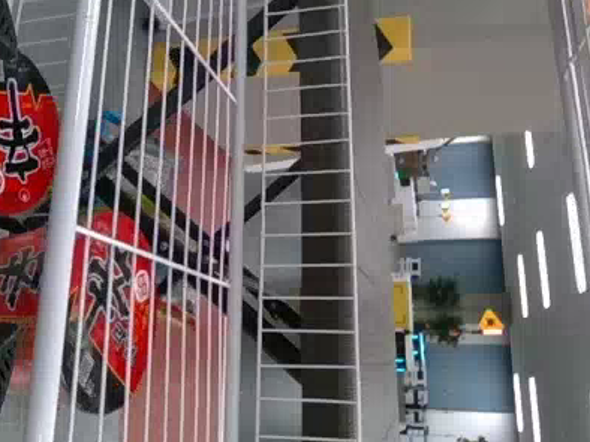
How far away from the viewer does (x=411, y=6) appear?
5.477 feet

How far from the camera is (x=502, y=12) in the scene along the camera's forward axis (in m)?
1.641

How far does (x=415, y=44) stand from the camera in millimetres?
1684

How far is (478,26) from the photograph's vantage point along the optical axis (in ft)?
5.454

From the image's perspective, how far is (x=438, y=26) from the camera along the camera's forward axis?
1692 millimetres
